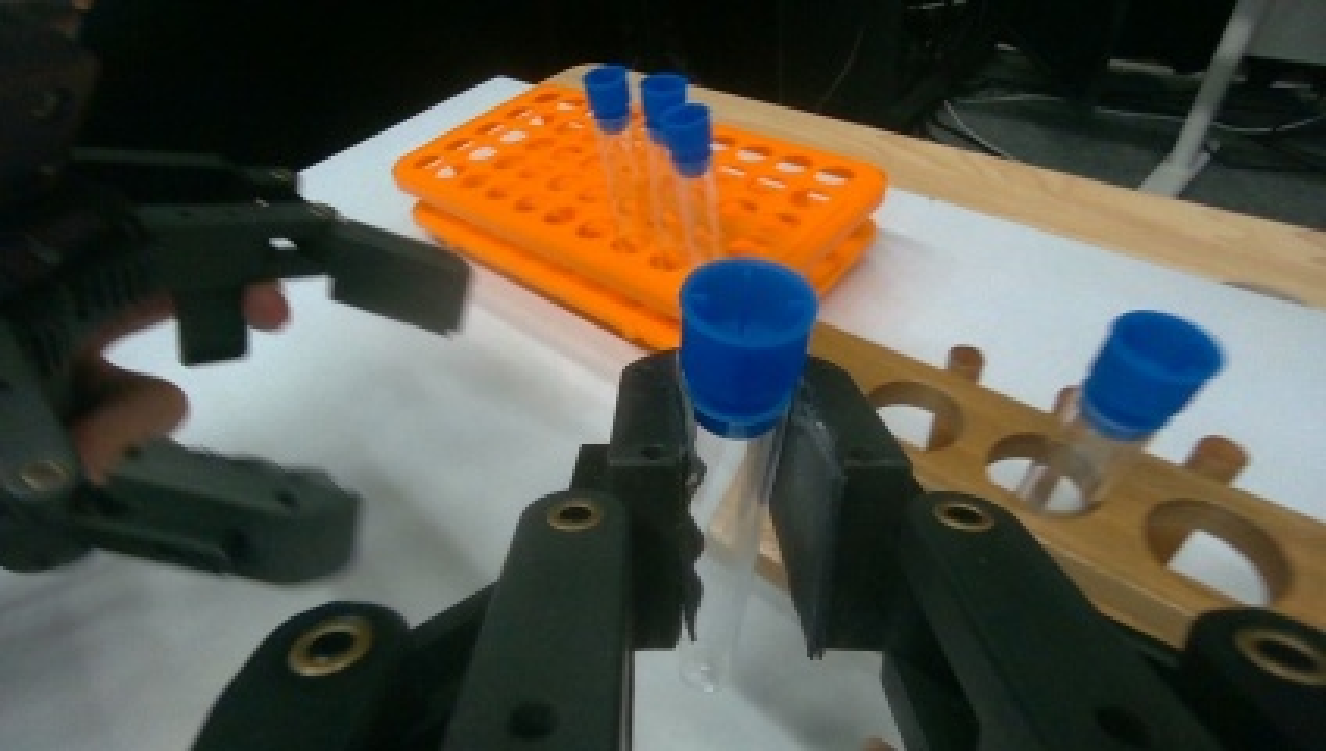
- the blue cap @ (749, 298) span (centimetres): 2.1
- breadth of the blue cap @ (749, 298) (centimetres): 1.3
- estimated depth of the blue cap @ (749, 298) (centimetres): 7.8
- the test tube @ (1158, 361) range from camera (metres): 0.111
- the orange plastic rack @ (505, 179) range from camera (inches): 13.7
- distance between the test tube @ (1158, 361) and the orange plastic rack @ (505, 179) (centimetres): 30.4
